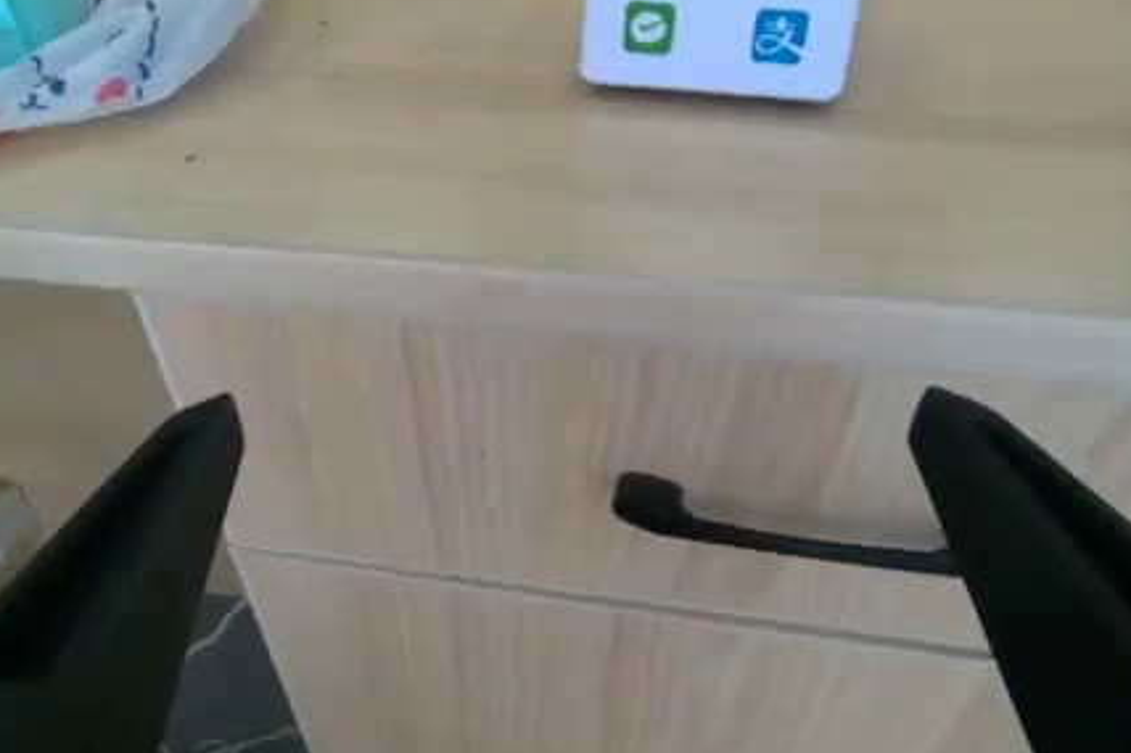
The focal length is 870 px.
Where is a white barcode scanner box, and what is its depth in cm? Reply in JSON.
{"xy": [730, 35], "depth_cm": 28.8}
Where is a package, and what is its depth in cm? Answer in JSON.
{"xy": [109, 67], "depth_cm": 29.4}
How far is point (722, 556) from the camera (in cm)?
29.2
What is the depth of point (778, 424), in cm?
24.4
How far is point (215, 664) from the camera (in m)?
1.200
